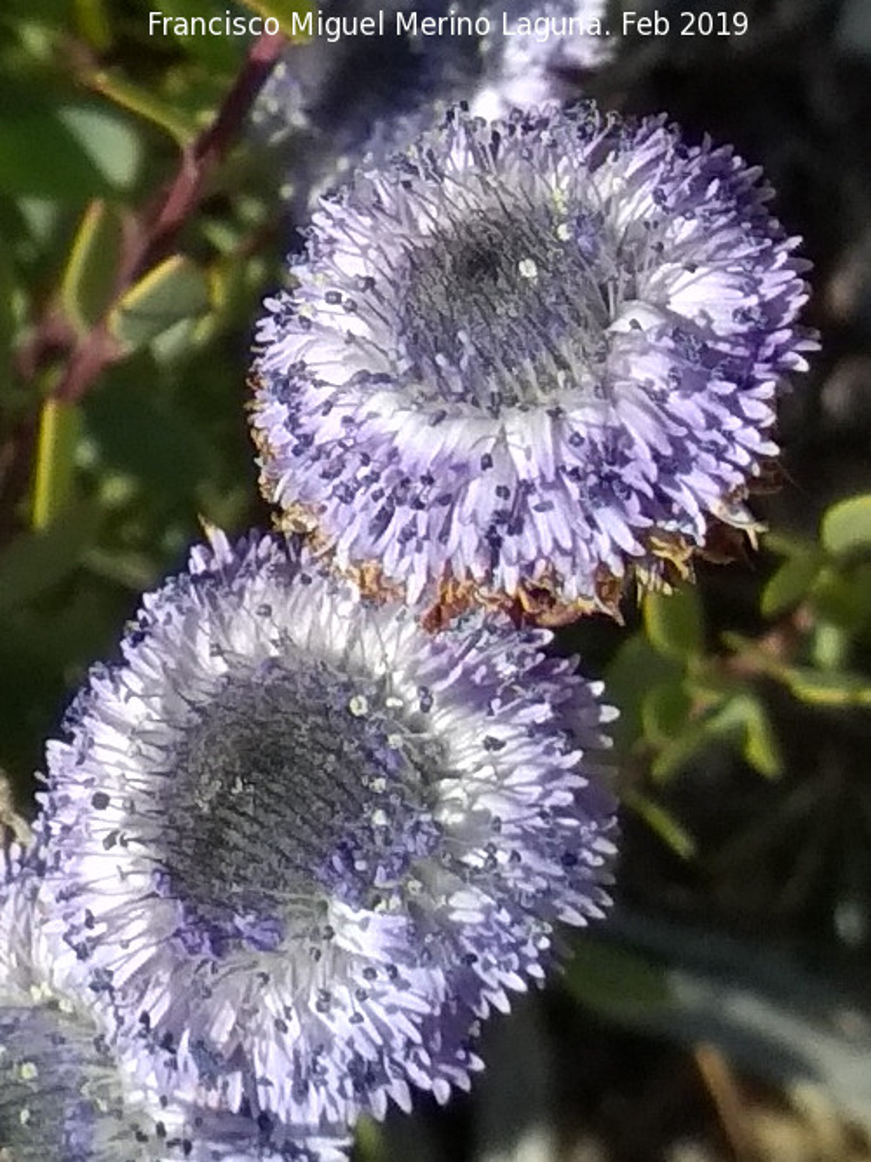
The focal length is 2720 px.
Query: Does the blue-purple floret at (321, 838) measure wider than 5 cm across? True or false?
Result: false
Query: I'm curious how wide the dark gray flower center at (290, 803) is.
Result: 1.1 cm
Query: Estimate the distance from the camera to the green leaf at (91, 267).
Result: 10.7 cm
Query: Find the depth of the dark gray flower center at (290, 803).
Result: 9.7 cm
